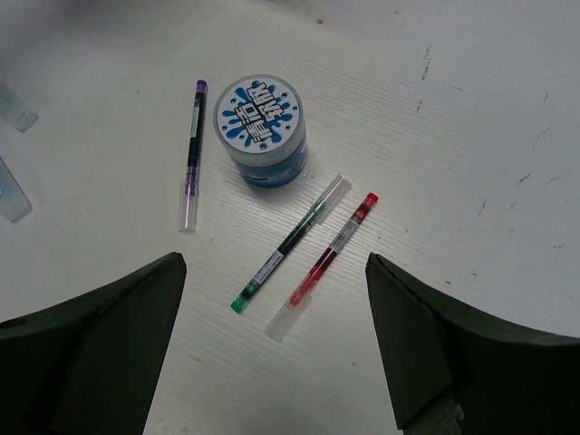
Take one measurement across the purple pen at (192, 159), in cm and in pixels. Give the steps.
Actual size ≈ 14.1 cm
Edge pixels: (186, 231), (199, 81)
Size in pixels = √((199 − 186)² + (231 − 81)²) = 151 px
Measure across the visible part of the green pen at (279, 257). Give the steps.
Actual size ≈ 14.1 cm
Edge pixels: (235, 311), (344, 180)
Size in pixels = √((344 − 235)² + (311 − 180)²) = 170 px
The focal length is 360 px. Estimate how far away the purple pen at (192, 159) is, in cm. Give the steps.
Depth = focal length × actual size / size in pixels = 360 × 14.1 / 151 = 33.6 cm
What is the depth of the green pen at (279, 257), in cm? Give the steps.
Depth = focal length × actual size / size in pixels = 360 × 14.1 / 170 = 29.9 cm
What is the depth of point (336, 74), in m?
0.328
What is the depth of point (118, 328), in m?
0.093
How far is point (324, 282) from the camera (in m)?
0.288
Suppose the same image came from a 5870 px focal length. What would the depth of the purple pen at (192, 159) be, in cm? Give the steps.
Depth = focal length × actual size / size in pixels = 5870 × 14.1 / 151 = 548.1 cm
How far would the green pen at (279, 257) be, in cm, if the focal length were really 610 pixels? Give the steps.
Depth = focal length × actual size / size in pixels = 610 × 14.1 / 170 = 50.6 cm
